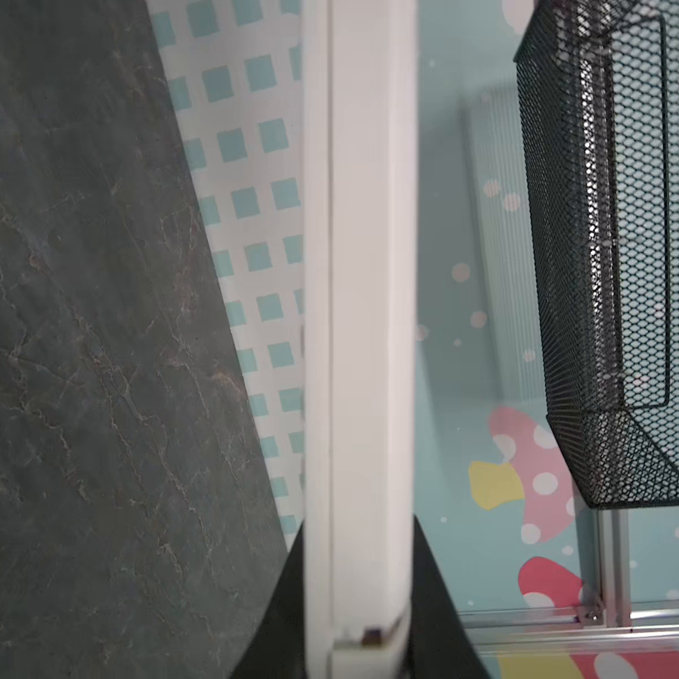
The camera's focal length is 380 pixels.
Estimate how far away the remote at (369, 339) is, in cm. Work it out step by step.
Actual size ≈ 1.7 cm
Edge pixels: (304, 339), (414, 339)
Apparent size = 414 − 304 = 110 px
Depth = focal length × actual size / apparent size = 380 × 1.7 / 110 = 5.9 cm
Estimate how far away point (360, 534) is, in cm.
5.6
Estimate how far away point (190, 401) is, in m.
0.351
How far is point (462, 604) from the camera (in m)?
0.563
